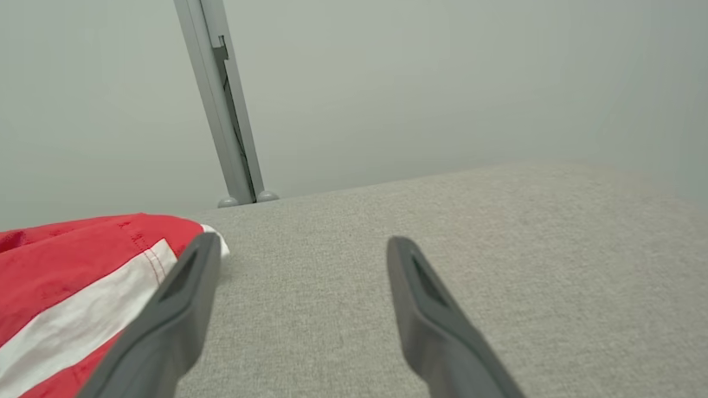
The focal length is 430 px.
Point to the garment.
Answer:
(16, 307)

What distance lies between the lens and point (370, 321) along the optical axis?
0.827ft

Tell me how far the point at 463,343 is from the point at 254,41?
24.42 inches

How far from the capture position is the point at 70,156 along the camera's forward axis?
2.152 feet

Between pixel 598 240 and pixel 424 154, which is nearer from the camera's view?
pixel 598 240

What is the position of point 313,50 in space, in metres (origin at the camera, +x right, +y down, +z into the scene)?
(-0.060, -0.218, 0.632)

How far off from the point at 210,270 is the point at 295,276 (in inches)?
8.21

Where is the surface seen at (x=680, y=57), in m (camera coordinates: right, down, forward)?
(0.496, -0.215, 0.692)

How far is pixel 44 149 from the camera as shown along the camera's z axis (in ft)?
2.119

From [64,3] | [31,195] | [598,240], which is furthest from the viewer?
[31,195]

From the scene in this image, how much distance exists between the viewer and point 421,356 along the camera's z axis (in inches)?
3.27

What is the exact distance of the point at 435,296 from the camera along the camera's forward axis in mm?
91

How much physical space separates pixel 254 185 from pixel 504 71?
0.434 m

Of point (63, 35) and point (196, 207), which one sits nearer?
point (63, 35)

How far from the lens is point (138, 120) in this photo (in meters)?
0.646

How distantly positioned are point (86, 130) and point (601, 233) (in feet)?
2.296

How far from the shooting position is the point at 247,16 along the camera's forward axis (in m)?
0.602

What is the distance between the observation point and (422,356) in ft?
0.271
